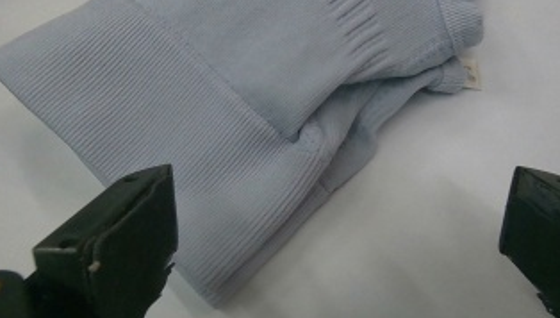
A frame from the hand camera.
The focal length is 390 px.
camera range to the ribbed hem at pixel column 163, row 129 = 150 mm.
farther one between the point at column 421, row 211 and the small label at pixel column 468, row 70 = The small label at pixel column 468, row 70.
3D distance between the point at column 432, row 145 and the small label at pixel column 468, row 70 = 46 mm.
